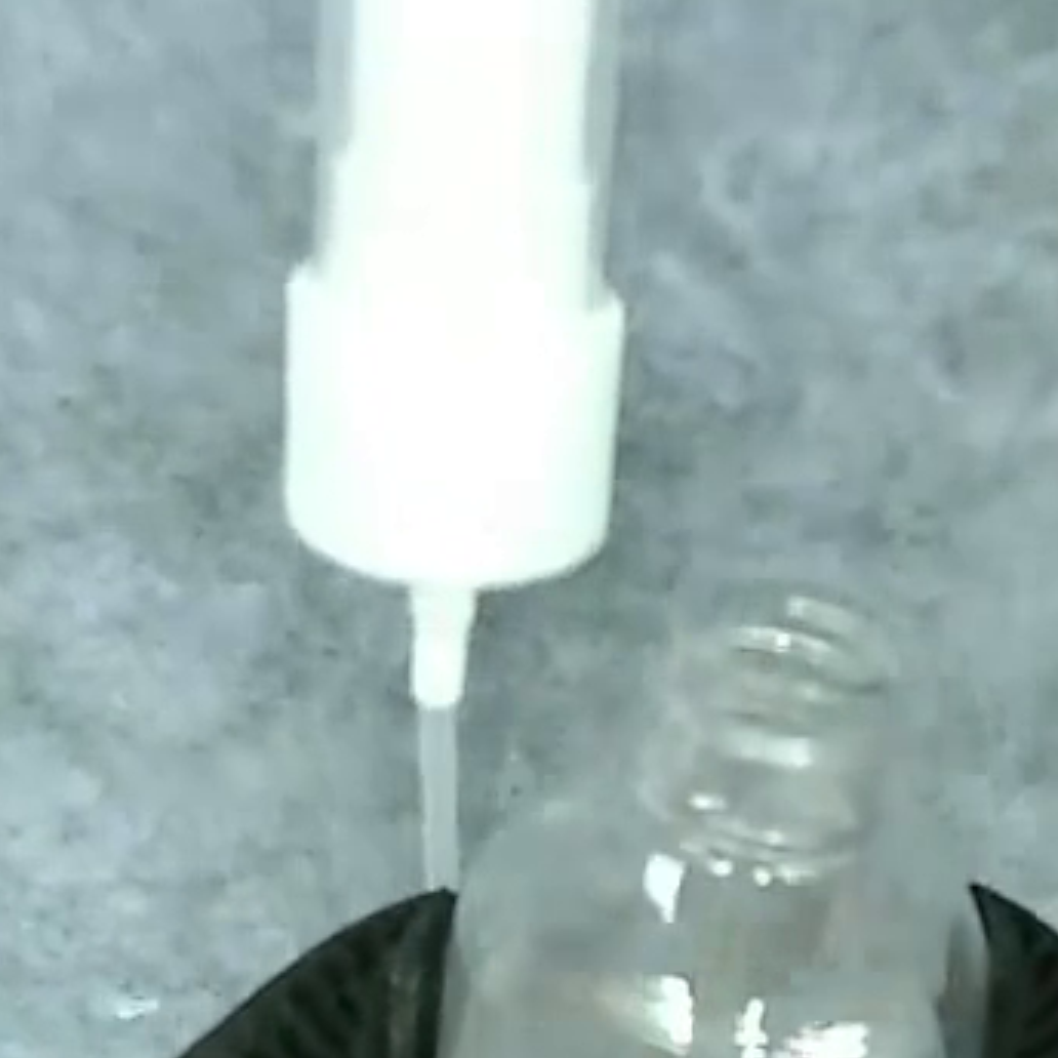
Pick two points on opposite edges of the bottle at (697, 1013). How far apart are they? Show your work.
Real size ≈ 4.2 cm
Edges: (449, 981), (976, 1050)
Size in the image = √((976 - 449)² + (1050 - 981)²) = 531 px
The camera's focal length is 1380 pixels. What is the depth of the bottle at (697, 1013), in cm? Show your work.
Distance from the camera = focal length · real size / size in the image = 1380 · 4.2 / 531 = 10.9 cm
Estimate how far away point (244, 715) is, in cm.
12.5
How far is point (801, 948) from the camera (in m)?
0.110
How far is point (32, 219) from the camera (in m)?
0.101
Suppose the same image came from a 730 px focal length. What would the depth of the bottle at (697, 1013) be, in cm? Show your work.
Distance from the camera = focal length · real size / size in the image = 730 · 4.2 / 531 = 5.8 cm
